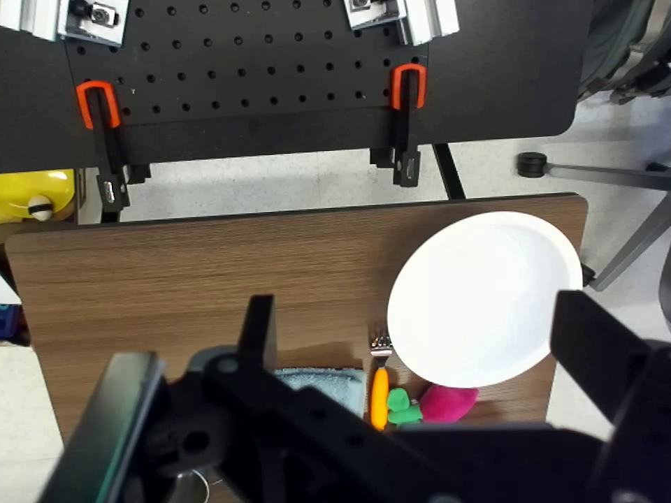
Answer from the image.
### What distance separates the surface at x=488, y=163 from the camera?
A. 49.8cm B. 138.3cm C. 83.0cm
B.

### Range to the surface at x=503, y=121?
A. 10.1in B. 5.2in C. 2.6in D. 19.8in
D.

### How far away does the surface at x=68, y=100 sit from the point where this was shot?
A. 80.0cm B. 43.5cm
B.

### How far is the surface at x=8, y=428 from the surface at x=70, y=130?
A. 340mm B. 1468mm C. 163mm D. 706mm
B.

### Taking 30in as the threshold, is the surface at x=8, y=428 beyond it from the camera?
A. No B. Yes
B.

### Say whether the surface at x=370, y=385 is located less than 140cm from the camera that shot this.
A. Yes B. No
A.

